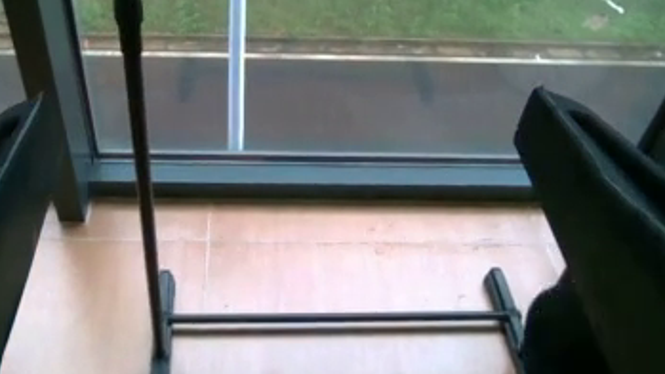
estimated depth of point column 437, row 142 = 168.9 cm
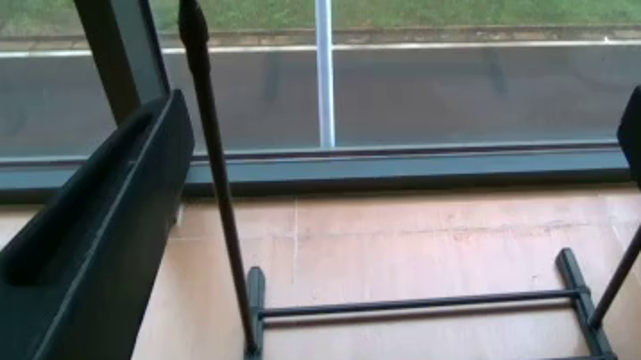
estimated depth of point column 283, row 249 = 94.3 cm
